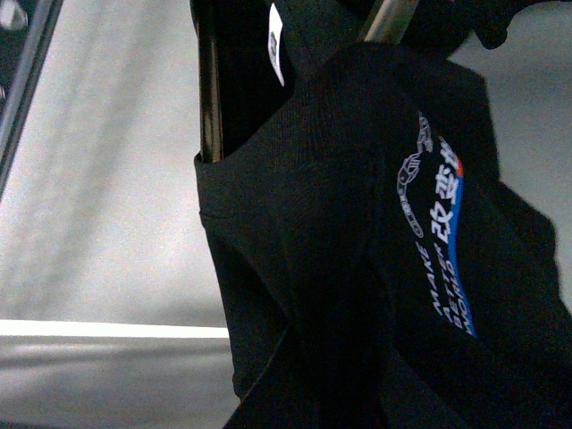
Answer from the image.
### How far is point x=328, y=231 from me, looking through this camera? (Unit: inches) Round it. Leave out the unit.
3

### How far is point x=440, y=413 from me, looking through this camera? (Unit: inches) Round it. Leave out the unit.
2

### How far away does point x=317, y=158 sit from the point where this was shot? (Unit: inches) Round it. Leave out the unit.
3

### Tell me how far into the scene point x=303, y=103 sits, measured from the camera. (Unit: inches) Round it. Leave out the unit.
3

### how far between point x=277, y=370 and point x=440, y=413
(Unit: inches) Round it. Leave out the unit.
1

